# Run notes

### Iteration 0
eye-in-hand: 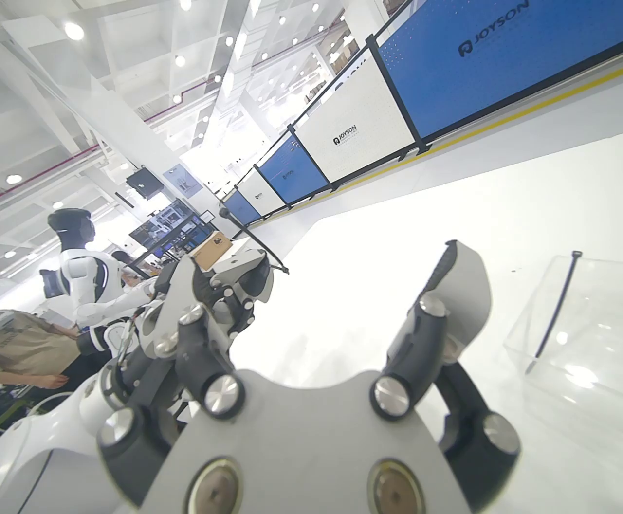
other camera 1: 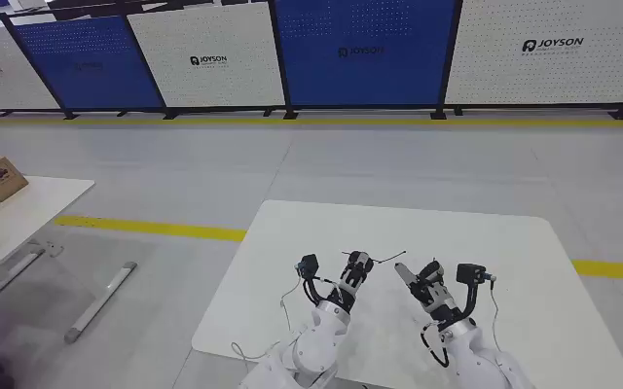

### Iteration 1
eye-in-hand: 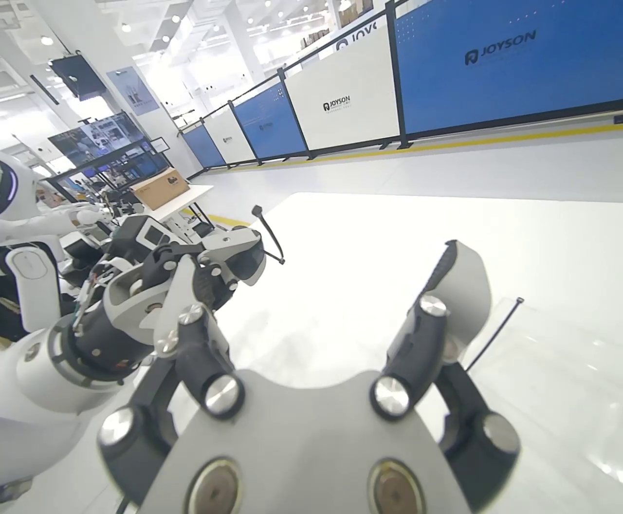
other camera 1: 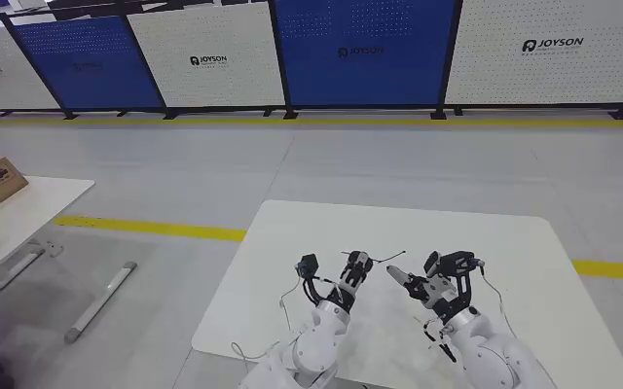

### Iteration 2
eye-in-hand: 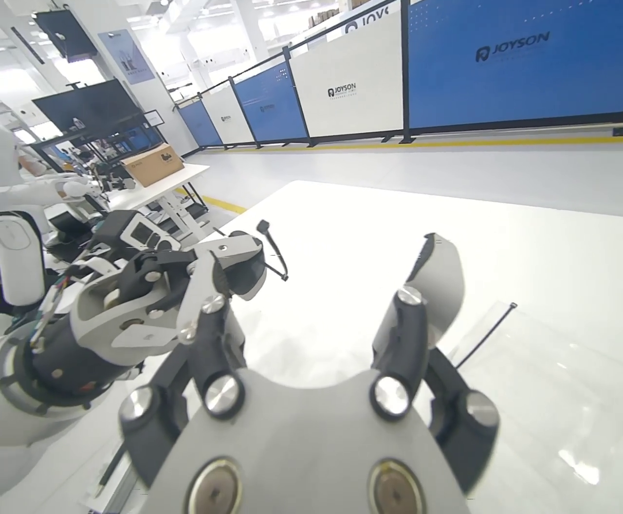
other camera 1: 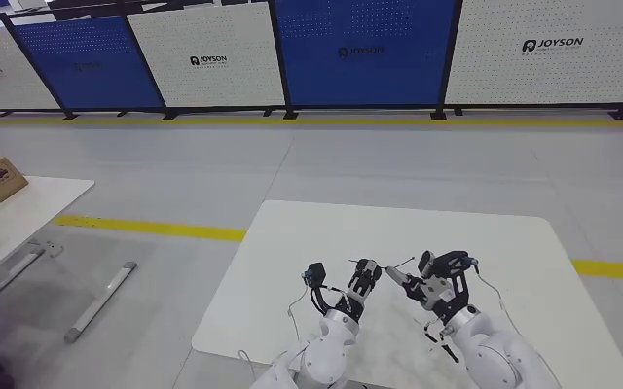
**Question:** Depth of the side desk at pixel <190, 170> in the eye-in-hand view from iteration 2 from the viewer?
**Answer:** 1.46 meters

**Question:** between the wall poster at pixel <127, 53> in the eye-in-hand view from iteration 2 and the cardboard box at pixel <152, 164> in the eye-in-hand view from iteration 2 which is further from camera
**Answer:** the wall poster

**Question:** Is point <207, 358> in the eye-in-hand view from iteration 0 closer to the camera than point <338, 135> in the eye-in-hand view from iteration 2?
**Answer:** yes

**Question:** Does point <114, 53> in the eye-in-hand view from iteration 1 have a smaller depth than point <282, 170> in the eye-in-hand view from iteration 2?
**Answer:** no

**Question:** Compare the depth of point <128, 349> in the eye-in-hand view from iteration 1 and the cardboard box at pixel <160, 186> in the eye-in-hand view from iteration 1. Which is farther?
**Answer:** the cardboard box at pixel <160, 186> in the eye-in-hand view from iteration 1

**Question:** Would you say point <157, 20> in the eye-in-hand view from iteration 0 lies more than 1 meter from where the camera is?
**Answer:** yes

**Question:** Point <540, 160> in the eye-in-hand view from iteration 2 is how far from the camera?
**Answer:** 1.38 meters

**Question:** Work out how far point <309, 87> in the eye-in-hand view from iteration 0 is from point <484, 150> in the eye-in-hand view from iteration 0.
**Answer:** 5.27 meters

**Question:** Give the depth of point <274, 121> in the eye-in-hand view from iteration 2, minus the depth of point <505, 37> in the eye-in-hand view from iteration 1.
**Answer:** 1.72 meters

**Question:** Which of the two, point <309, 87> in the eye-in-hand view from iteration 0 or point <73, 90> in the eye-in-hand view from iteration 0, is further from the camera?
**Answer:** point <309, 87> in the eye-in-hand view from iteration 0

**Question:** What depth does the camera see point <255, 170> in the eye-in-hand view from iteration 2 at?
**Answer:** 2.82 meters

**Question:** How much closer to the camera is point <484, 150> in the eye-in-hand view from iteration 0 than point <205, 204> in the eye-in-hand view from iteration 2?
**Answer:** 0.98 meters

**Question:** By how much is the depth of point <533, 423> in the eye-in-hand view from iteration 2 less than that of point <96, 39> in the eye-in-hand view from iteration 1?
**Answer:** 2.72 meters

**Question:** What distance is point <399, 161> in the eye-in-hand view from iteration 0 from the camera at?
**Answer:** 2.36 meters

